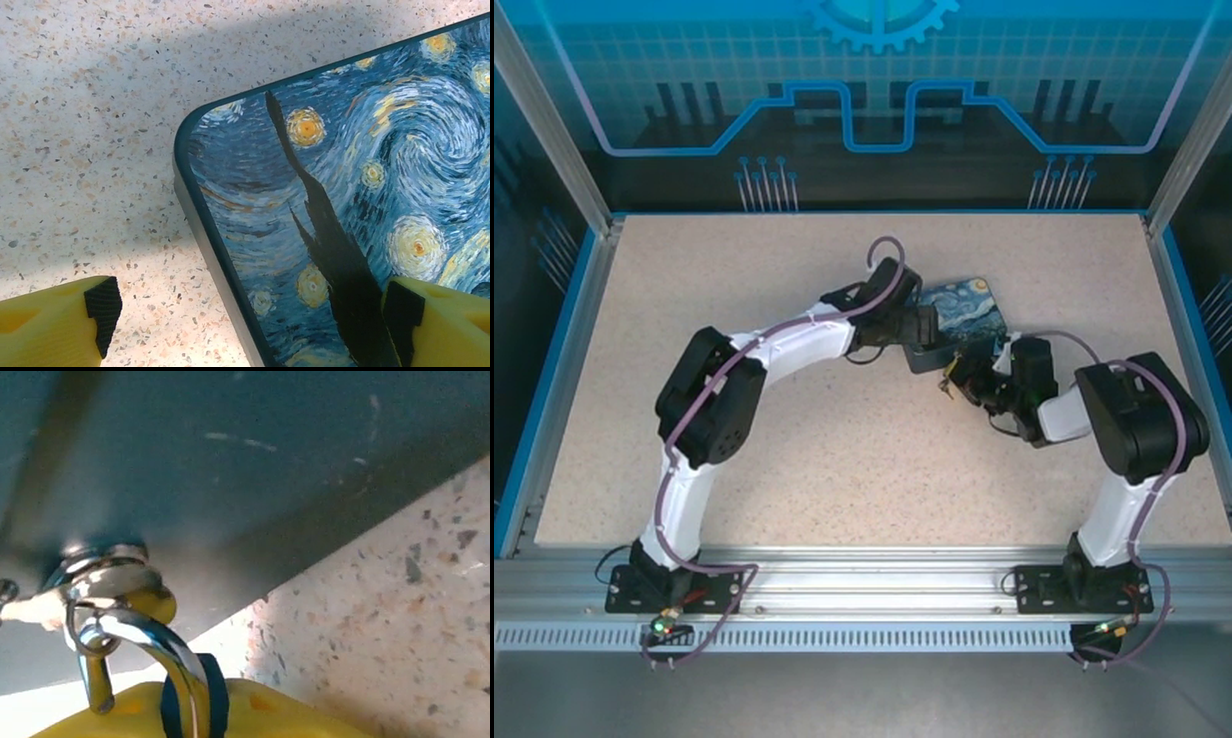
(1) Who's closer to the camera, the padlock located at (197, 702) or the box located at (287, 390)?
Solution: The box
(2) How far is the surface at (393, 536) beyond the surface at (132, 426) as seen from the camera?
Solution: ~3.7 cm
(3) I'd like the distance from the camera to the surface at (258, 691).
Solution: ~8.7 cm
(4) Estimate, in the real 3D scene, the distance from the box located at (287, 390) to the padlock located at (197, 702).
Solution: ~4.5 cm
